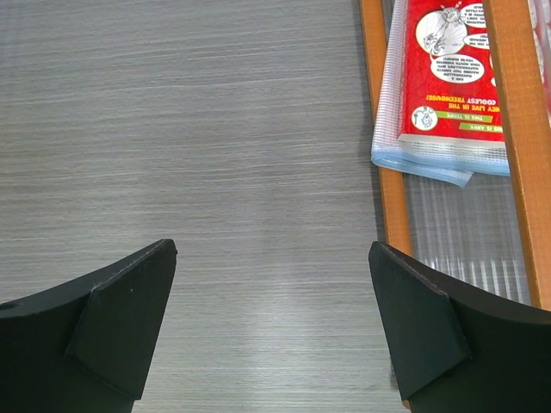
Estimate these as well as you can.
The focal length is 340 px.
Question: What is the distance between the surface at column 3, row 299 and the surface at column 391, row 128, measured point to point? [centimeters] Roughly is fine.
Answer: About 44 centimeters apart.

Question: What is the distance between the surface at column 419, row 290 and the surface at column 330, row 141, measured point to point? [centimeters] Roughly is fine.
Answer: About 27 centimeters apart.

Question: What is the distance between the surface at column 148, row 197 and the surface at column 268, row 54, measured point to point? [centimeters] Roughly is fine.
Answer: About 20 centimeters apart.

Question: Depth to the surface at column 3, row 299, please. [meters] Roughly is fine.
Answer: Its depth is about 0.36 meters.

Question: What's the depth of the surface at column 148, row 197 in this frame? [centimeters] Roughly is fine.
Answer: It's roughly 36 centimeters from the lens.

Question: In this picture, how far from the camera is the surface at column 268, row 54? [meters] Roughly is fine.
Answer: The surface at column 268, row 54 sits about 0.37 meters away.

